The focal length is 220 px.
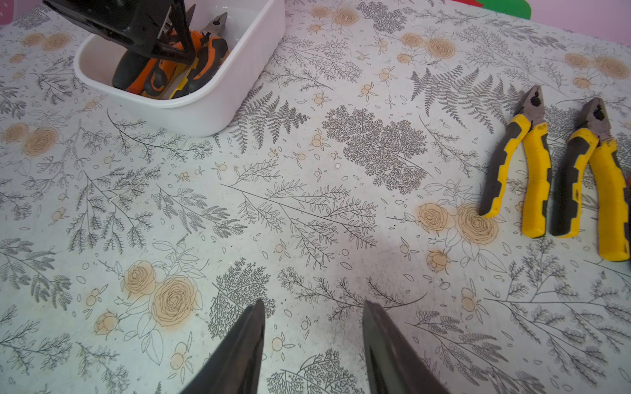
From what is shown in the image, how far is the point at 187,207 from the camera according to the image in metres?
0.229

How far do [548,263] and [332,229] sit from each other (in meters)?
0.196

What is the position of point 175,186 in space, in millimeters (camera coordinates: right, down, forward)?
(-145, -6, 239)

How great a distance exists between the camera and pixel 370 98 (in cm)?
27.9

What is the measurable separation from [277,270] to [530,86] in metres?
0.373

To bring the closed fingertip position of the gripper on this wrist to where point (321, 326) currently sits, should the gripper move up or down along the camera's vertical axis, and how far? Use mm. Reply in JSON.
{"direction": "down", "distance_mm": 54}

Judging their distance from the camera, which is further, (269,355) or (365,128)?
(365,128)

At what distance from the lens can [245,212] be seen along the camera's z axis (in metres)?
0.226

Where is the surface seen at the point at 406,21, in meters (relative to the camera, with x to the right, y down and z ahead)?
(0.146, -0.243, 0.336)

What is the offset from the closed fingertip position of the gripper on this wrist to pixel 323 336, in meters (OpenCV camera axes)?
(0.010, 0.060, 0.087)

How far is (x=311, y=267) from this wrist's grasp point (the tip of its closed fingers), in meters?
0.109

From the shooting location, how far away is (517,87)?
0.920ft

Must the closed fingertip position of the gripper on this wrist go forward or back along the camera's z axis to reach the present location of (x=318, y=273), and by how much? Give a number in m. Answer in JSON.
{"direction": "forward", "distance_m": 0.106}

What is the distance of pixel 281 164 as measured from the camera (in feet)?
0.807

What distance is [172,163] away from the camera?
9.85 inches

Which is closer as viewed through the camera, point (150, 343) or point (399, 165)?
point (150, 343)

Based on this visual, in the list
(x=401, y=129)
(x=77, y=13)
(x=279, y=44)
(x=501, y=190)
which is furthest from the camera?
(x=279, y=44)

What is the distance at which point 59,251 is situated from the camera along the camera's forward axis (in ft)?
0.706

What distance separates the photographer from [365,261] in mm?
204

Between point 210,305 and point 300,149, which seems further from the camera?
point 300,149

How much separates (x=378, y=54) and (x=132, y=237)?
36.1 centimetres

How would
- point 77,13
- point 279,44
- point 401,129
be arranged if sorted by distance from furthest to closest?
point 279,44, point 401,129, point 77,13

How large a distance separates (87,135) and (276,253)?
0.273 m

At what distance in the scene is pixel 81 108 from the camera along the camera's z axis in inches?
11.18

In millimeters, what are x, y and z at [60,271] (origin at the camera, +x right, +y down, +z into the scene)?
(-235, 69, 208)

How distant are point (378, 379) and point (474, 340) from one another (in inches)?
6.10

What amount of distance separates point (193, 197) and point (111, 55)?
0.599 ft
